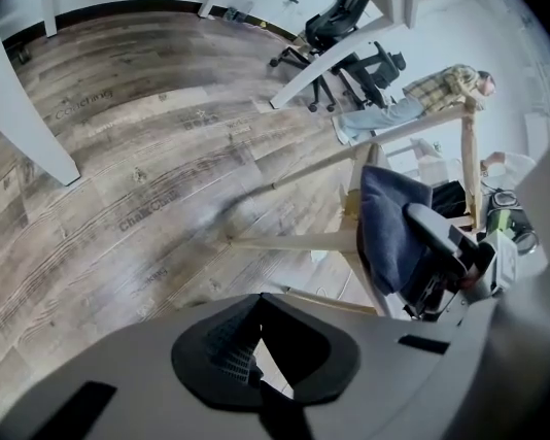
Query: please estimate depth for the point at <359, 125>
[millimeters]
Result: It's about 1092mm away.
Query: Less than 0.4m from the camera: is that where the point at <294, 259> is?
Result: nope
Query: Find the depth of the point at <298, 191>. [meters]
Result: 0.737m from the camera.
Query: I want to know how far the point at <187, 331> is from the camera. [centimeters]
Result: About 5.6cm from the camera.
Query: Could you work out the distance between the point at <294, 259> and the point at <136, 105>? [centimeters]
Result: 81.9cm
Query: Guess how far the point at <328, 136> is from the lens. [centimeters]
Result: Maybe 107.1cm.
